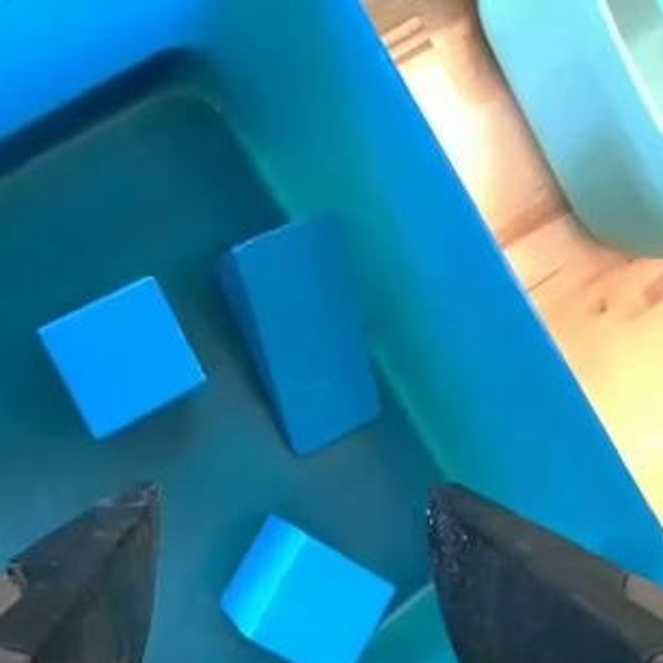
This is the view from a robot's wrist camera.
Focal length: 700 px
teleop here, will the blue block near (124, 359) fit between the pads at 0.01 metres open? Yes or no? no
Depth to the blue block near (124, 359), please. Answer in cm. Estimated at 16.5 centimetres.
